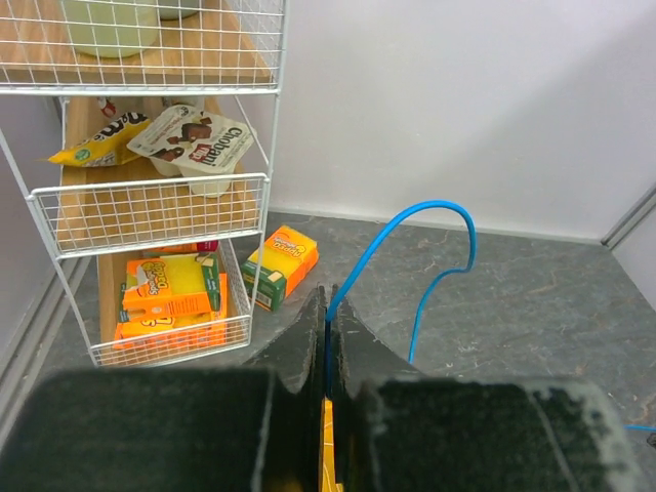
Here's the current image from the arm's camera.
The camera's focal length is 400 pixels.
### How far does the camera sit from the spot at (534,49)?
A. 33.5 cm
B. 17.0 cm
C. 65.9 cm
C. 65.9 cm

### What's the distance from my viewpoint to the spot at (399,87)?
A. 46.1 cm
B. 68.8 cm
B. 68.8 cm

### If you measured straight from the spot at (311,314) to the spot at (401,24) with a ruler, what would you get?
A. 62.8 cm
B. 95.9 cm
A. 62.8 cm

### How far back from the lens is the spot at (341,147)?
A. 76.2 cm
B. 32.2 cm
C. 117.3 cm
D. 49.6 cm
A. 76.2 cm

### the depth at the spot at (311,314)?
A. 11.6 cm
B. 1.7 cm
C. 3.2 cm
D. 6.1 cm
A. 11.6 cm

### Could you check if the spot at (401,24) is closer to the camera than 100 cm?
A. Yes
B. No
A. Yes

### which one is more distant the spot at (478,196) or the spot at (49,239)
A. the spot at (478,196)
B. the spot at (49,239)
A. the spot at (478,196)

